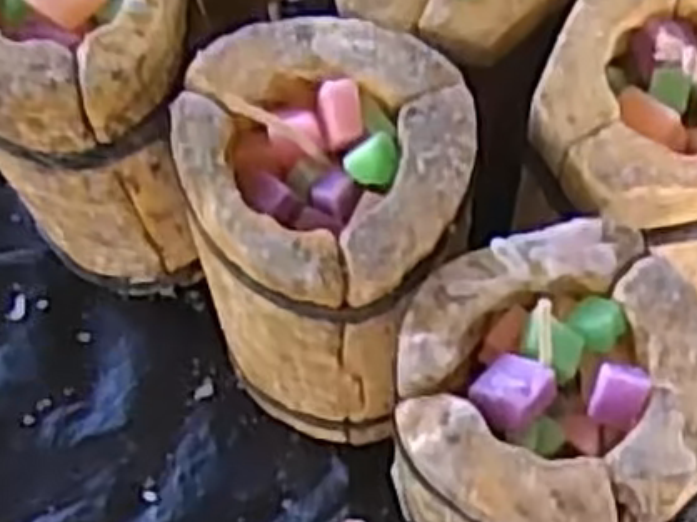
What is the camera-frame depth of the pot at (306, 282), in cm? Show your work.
Edge pixels: (325, 17), (325, 440)
Physical span across the line of sight ~ 15.2 cm
Span in the image = 440 - 17 = 423 px
Focal length ~ 1170 px
Distance from the camera = focal length * physical span / span in the image = 1170 * 15.2 / 423 = 42.0 cm
